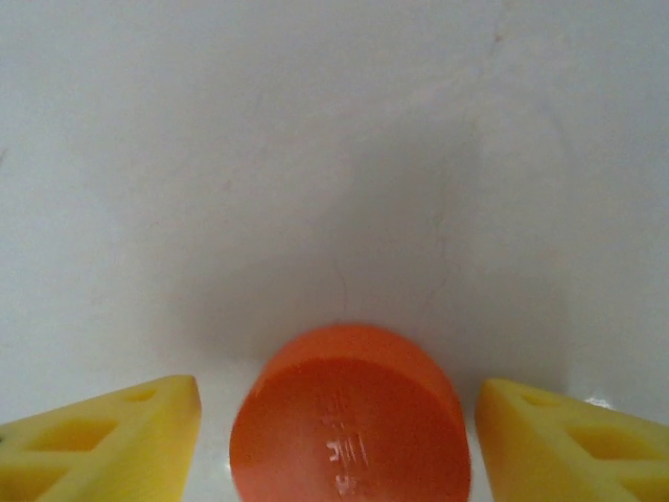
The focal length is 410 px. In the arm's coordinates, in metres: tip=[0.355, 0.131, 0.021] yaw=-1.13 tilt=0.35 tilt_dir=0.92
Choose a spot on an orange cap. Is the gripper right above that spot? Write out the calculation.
Orange cap: pixel (350, 419)
Where the gripper would land: (338, 397)
Error right in the picture ≈ 0.004 m
Error up in the picture ≈ 0.002 m
Picture right, in the arm's axes = (cos(yaw), sin(yaw)) = (cos(-1.13), sin(-1.13)) = (0.427, -0.904)
Picture up, in the arm's axes = (-sin(yaw), cos(yaw)) = (0.904, 0.427)
Move = error right × picture right + error up × picture up = 0.004 × (0.427, -0.904) + 0.002 × (0.904, 0.427) = (0.004, -0.003) m
New position = tip + move = (0.355, 0.131) + (0.004, -0.003) = (0.359, 0.128) m
Length of the move = √(0.004² + (-0.003)²) = 0.005 m
Lined up (within 0.02 m)? 0.005 < 0.02, so yes
